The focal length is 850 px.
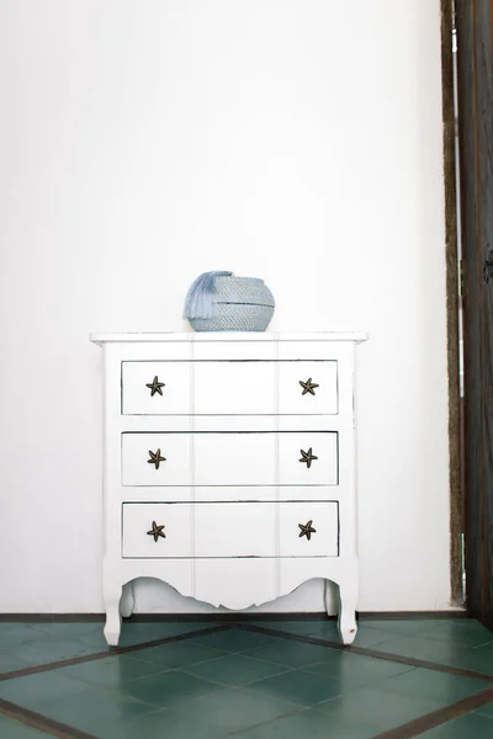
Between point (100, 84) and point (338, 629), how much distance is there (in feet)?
6.96

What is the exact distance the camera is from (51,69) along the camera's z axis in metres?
3.15

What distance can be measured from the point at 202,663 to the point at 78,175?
1768 millimetres

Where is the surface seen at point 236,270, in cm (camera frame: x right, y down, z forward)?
(-4, -36, 312)

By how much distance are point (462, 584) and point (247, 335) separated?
4.14ft

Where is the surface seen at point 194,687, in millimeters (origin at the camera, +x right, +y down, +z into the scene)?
(-139, 843, 2260)

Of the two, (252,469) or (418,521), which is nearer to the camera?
(252,469)

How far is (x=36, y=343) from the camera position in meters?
3.11

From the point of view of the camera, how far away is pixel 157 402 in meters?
2.60

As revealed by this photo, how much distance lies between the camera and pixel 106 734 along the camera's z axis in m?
1.94

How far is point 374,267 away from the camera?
10.2 feet

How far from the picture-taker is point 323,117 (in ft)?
10.3

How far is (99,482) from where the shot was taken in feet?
10.1

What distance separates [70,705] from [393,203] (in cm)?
201

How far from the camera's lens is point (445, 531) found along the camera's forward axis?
10.1 feet

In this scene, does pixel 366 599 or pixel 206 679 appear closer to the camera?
pixel 206 679

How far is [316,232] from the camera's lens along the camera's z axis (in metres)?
3.12

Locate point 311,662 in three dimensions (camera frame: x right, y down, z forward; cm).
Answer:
(19, 86, 250)

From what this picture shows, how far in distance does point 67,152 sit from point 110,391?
1.04 m

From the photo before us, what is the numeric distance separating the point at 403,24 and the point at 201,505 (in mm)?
1909

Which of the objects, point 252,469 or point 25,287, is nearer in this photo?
point 252,469
